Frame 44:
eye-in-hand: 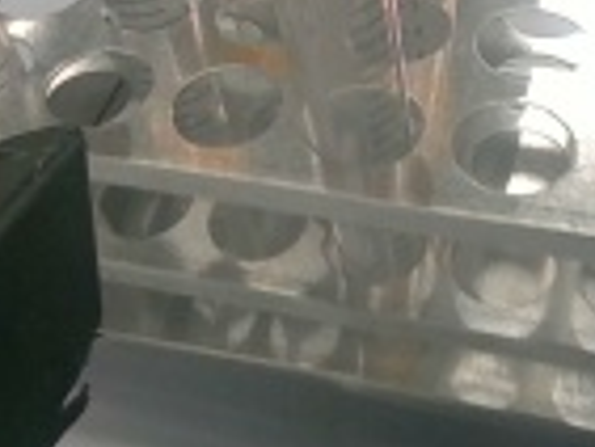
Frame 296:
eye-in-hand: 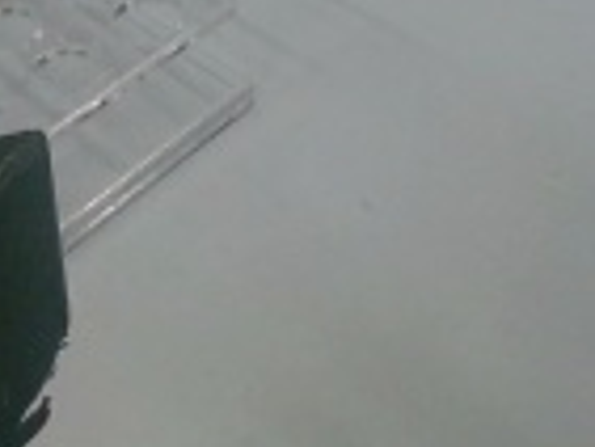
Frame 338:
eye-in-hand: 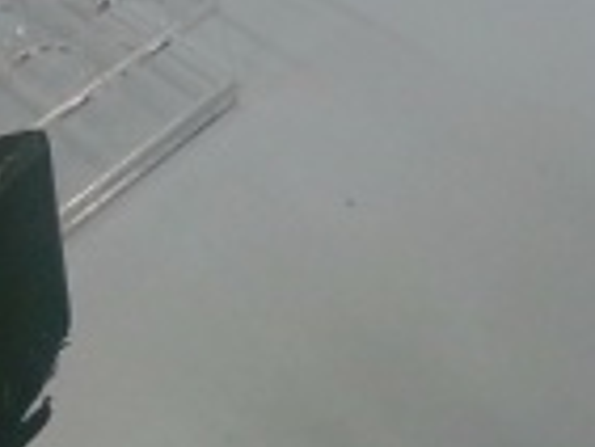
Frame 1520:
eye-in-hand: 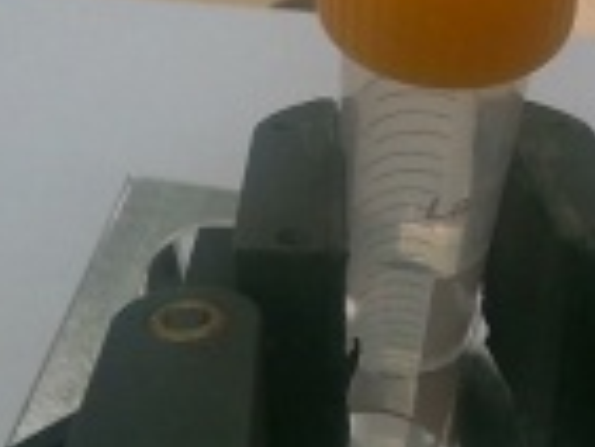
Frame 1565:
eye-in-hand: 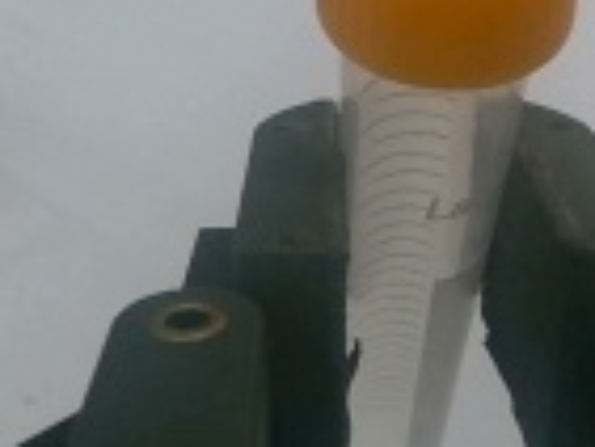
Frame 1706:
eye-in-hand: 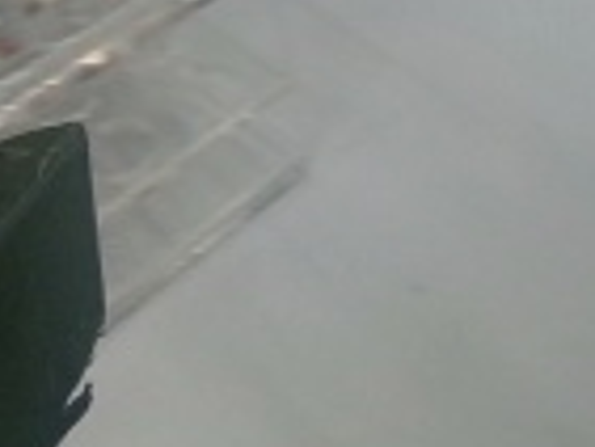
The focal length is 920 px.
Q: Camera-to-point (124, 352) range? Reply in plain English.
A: About 213mm from the camera.
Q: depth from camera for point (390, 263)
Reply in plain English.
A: Looks like 218mm.
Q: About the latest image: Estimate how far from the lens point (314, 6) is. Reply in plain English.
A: It's 274mm away.
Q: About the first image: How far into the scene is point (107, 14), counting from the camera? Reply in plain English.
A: 169mm from the camera.
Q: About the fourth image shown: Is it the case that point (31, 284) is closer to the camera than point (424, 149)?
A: No
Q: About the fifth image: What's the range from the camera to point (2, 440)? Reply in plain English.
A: Its depth is about 234mm.
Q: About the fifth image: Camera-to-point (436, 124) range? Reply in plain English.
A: 66mm or so.
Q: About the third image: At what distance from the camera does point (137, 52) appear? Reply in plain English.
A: 208mm or so.
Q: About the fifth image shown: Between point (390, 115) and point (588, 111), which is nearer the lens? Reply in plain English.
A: Looks like point (390, 115).
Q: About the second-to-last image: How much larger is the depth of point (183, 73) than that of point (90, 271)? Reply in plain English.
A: 57mm farther.
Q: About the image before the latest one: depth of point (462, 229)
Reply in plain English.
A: It's 78mm away.
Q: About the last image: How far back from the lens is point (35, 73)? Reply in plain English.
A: Estimated at 167mm.
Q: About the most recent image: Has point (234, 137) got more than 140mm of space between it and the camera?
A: Yes
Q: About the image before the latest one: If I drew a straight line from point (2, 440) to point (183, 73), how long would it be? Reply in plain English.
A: Best guess: 145mm.
